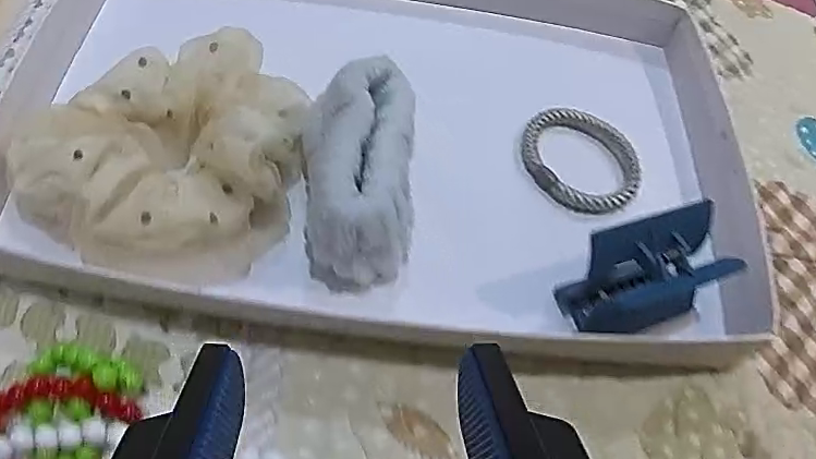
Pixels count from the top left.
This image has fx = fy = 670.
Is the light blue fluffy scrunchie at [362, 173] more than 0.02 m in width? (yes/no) Yes.
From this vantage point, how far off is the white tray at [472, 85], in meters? Approximately 0.332 m.
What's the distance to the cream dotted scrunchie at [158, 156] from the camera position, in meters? 0.258 m from the camera.
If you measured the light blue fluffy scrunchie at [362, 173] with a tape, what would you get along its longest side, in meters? Looks like 0.092 m.
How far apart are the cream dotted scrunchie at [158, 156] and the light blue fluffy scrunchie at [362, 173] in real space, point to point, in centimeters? I get 8.3 cm.
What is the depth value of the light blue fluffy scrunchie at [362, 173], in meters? 0.239 m, roughly.
